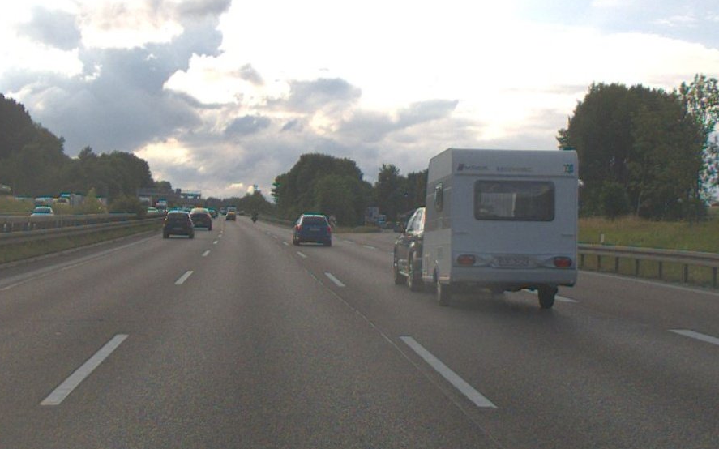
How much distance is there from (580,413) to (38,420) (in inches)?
164

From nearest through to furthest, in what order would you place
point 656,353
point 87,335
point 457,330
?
point 656,353 < point 87,335 < point 457,330

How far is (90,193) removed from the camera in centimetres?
7009

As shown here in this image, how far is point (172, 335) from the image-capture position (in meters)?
16.2

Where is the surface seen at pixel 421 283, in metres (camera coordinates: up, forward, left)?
(-1.09, 25.49, -1.20)

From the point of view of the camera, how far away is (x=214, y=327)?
57.5 feet

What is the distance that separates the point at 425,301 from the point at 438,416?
13.3 meters

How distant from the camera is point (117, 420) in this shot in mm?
9545

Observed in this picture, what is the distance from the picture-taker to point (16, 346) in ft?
48.4

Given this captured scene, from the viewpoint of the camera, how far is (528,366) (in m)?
13.5

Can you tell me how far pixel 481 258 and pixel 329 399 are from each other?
8.72 metres

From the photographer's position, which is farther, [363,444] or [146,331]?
[146,331]

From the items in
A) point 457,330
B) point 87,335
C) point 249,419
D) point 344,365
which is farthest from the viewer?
point 457,330

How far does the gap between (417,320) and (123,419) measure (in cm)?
967

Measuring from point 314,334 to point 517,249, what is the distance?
171 inches

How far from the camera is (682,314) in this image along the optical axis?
20885 mm

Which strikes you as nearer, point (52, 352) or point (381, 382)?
point (381, 382)

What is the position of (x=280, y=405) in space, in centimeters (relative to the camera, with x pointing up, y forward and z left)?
(-139, 1052, 63)

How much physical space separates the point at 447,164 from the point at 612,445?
1316cm

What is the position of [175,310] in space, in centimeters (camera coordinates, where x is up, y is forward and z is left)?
(-127, 2008, 283)

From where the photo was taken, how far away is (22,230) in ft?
132

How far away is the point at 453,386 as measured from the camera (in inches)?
463
